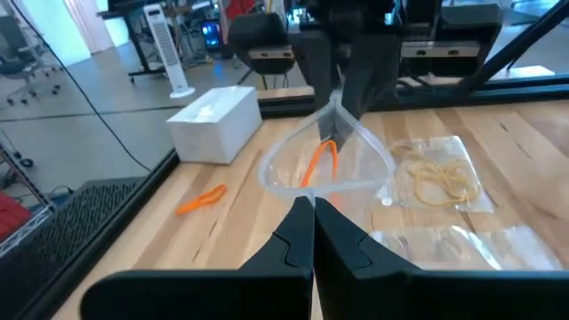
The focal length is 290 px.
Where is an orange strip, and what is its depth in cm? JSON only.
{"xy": [210, 196], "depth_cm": 41.5}
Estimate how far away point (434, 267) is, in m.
0.28
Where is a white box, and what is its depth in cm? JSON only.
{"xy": [214, 125], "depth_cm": 45.8}
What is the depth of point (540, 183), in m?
0.34
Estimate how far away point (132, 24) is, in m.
3.45
